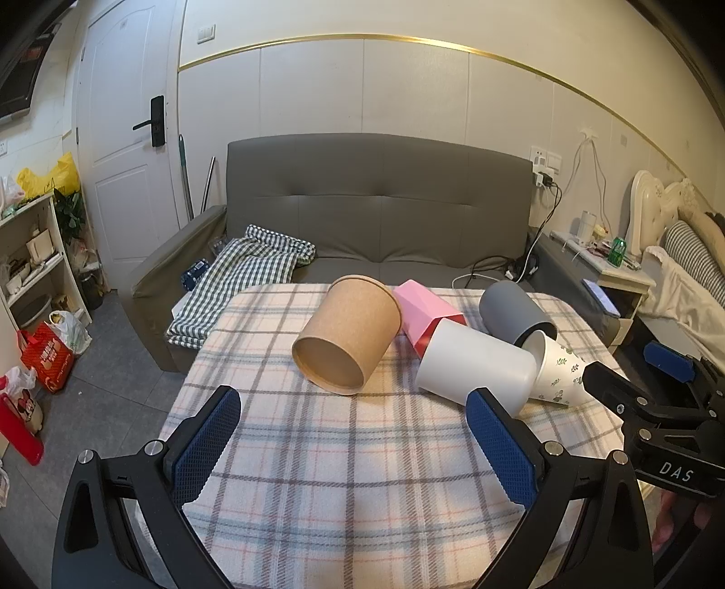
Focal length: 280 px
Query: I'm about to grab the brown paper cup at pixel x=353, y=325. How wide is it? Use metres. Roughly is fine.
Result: About 0.07 m, judging by the image.
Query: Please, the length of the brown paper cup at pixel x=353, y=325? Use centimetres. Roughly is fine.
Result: About 12 cm.
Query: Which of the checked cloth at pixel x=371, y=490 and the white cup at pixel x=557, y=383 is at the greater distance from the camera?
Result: The white cup.
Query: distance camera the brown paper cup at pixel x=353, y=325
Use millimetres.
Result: 235 mm from the camera.
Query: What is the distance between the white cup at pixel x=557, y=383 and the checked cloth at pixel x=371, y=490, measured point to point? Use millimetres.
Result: About 197 mm apart.
